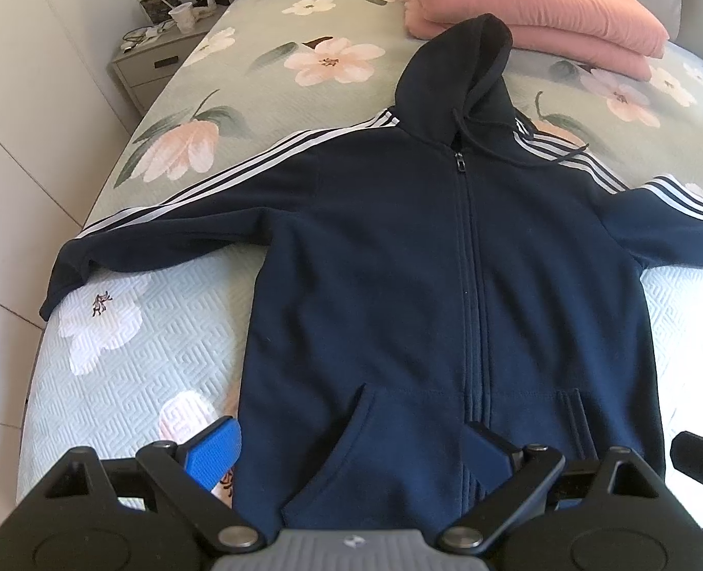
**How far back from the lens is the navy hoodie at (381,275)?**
about 0.436 m

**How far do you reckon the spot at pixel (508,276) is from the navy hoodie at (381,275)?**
about 0.150 m

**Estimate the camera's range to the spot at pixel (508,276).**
about 0.427 m

